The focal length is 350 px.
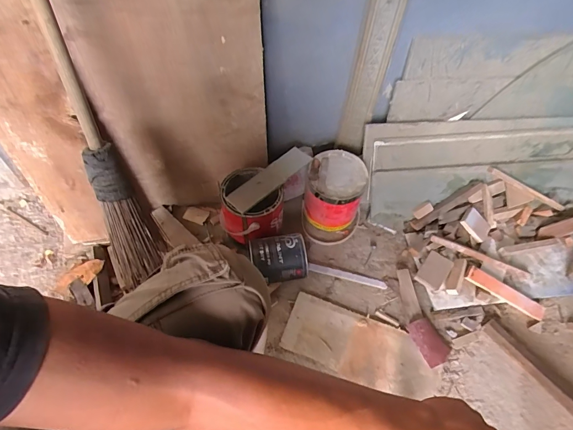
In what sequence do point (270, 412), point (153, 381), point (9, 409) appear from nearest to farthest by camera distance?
1. point (9, 409)
2. point (153, 381)
3. point (270, 412)

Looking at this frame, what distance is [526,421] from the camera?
0.712 meters

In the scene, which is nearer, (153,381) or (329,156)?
(153,381)

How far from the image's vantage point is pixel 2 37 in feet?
1.935

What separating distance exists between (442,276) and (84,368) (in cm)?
82.2

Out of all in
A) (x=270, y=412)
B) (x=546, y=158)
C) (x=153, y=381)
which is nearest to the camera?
(x=153, y=381)

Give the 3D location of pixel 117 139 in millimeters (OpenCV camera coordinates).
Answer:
(-389, -175, 810)

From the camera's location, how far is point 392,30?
0.740 meters

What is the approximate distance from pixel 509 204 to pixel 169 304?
37.72 inches

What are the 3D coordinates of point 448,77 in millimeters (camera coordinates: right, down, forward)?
(396, -335, 860)

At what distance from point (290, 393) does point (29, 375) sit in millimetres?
186

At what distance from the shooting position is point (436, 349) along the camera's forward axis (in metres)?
0.761

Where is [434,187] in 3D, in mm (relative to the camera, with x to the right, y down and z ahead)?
(399, -75, 947)

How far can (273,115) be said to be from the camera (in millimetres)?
980

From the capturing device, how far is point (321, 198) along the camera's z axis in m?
0.845

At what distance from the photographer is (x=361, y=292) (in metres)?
0.860

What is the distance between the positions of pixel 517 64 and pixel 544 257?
1.632 feet

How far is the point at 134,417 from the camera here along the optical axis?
24.3 cm

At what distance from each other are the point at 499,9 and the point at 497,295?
648 millimetres

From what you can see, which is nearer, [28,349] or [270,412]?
[28,349]

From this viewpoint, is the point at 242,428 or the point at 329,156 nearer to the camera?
the point at 242,428

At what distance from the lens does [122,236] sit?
746 millimetres

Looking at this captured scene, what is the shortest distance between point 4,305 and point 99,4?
23.16 inches
